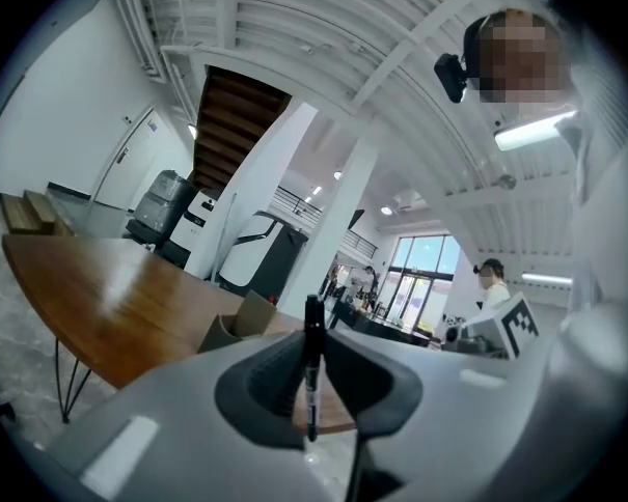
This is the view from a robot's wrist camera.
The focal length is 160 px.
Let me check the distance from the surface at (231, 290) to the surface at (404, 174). 2.42 m
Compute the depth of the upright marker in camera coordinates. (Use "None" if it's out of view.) 0.09 m
